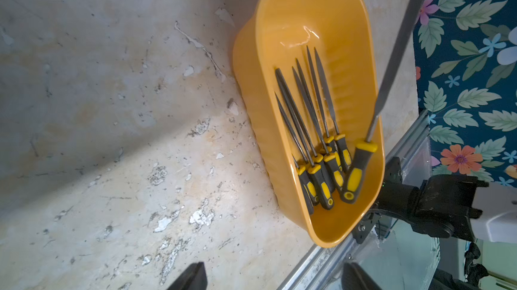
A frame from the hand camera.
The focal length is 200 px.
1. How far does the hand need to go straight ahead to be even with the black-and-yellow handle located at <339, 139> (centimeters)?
21.0
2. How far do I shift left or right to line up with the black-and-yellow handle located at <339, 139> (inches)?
right 3.5
